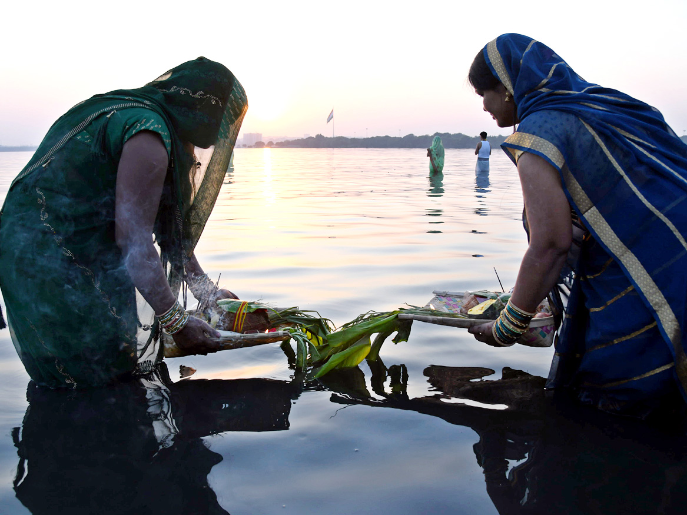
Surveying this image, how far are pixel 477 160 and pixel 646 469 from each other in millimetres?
17400

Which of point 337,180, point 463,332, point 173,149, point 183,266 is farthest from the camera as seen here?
point 337,180

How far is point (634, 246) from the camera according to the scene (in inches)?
85.3

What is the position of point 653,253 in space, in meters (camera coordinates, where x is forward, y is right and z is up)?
(2.14, 1.23, 0.01)

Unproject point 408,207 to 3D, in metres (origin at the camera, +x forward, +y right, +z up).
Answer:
(10.12, 1.23, 0.94)

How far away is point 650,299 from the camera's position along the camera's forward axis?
2.13 m

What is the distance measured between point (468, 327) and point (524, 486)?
98 centimetres

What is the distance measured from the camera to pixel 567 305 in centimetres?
248

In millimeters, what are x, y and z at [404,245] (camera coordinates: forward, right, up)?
(6343, 713, 138)

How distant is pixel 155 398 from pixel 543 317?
1962 millimetres

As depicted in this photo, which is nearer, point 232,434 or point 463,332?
point 232,434

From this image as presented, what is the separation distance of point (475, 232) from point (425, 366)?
4.56m

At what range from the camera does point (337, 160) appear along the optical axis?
3800 cm

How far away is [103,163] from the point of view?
7.71 feet

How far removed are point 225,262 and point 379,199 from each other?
20.6 feet

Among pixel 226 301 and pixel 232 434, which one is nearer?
pixel 232 434

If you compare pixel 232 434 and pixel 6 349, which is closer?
pixel 232 434

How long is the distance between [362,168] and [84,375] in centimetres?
2446

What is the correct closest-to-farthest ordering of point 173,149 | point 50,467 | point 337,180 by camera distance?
1. point 50,467
2. point 173,149
3. point 337,180

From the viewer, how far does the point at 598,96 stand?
2300 millimetres

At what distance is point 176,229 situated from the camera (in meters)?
2.84

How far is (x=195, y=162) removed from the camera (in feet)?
9.10

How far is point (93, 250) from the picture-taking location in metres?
2.47
